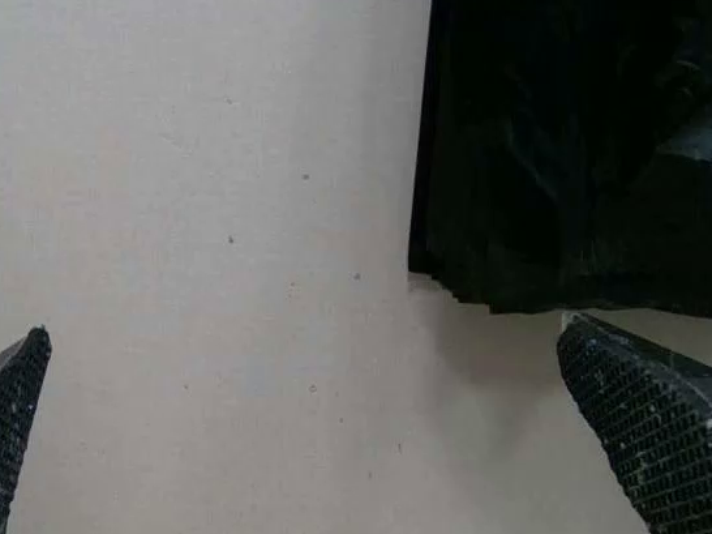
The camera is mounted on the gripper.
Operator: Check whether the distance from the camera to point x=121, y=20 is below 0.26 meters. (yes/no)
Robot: No
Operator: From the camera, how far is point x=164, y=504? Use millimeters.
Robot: The camera sees point x=164, y=504 at a depth of 537 millimeters.
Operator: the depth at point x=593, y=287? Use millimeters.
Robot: The estimated depth of point x=593, y=287 from the camera is 478 millimeters.
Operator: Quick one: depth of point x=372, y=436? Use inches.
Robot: The depth of point x=372, y=436 is 21.8 inches.
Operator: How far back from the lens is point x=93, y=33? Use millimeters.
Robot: From where the picture was taken, point x=93, y=33 is about 485 millimeters away.
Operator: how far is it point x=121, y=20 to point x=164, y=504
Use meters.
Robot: The real-world distance between point x=121, y=20 and point x=164, y=504 is approximately 0.309 meters.
